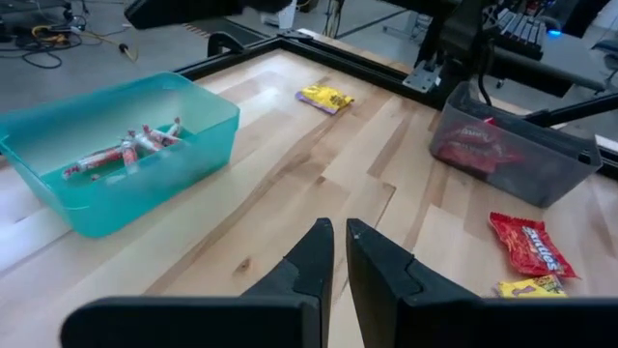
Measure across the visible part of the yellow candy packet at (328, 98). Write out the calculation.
Actual span ≈ 7.7 cm
Edges: (304, 88), (344, 106)
Apparent span = sqrt((344 - 304)^2 + (106 - 88)^2) = 44 px
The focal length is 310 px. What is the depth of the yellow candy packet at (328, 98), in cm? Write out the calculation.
Distance from the camera = focal length * actual span / apparent span = 310 * 7.7 / 44 = 54.2 cm
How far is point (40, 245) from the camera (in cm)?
25.3
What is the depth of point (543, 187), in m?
0.40
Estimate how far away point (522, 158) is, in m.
0.40
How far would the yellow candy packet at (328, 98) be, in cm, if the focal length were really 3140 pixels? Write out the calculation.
Distance from the camera = focal length * actual span / apparent span = 3140 * 7.7 / 44 = 549.5 cm
